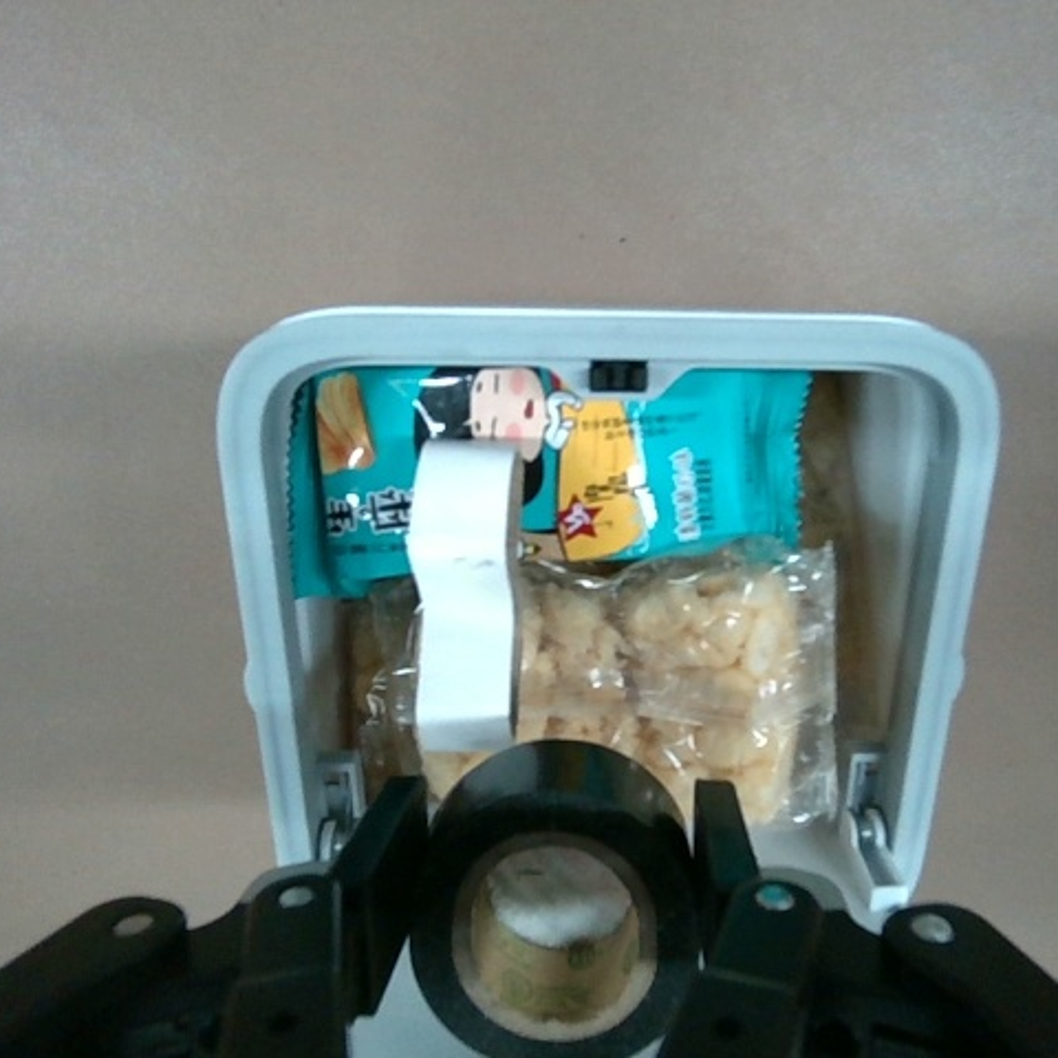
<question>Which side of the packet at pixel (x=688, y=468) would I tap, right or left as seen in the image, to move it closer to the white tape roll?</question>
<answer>Right.</answer>
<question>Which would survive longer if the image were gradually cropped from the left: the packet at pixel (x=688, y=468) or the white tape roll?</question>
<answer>The packet.</answer>
